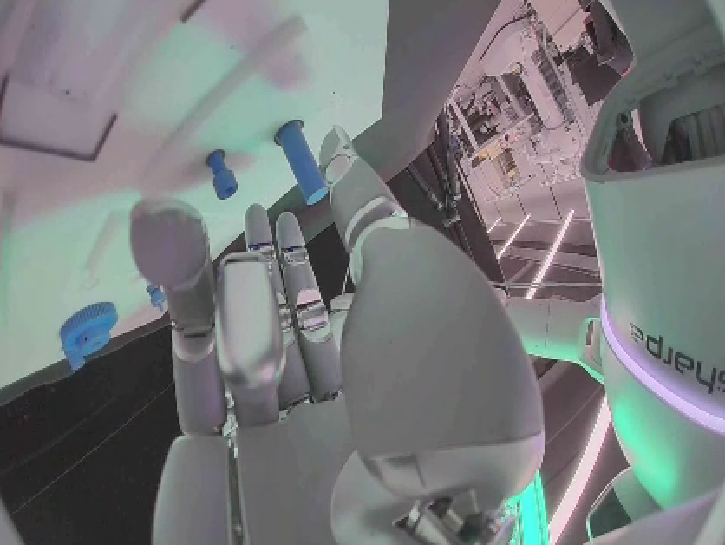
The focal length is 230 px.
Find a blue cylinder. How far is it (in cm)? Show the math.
Location: (290, 137)
Opposite edges: (285, 125), (322, 198)
Apparent size = √((322 − 285)² + (198 − 125)²) = 82 px
Physical size ≈ 4.7 cm
Distance from the camera = focal length × physical size ÷ apparent size = 230 × 4.7 ÷ 82 = 13.2 cm
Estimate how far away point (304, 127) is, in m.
0.160
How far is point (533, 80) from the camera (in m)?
1.833
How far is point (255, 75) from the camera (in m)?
0.091
